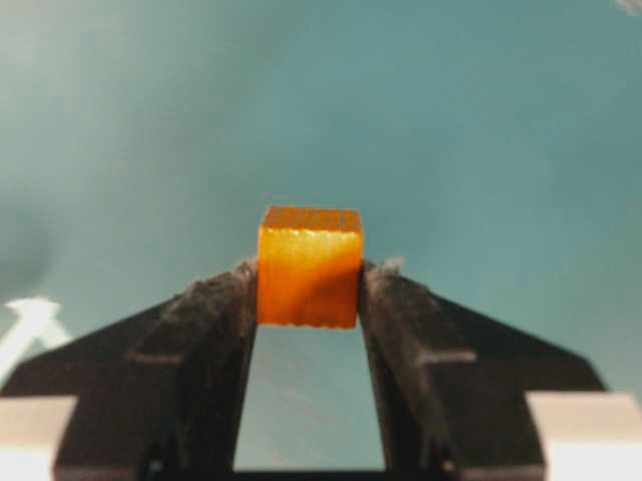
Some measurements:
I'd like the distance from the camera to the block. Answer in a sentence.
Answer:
The picture puts the block at a depth of 14.4 centimetres.
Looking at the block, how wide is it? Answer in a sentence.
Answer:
The span of the block from edge to edge is 2.3 centimetres.
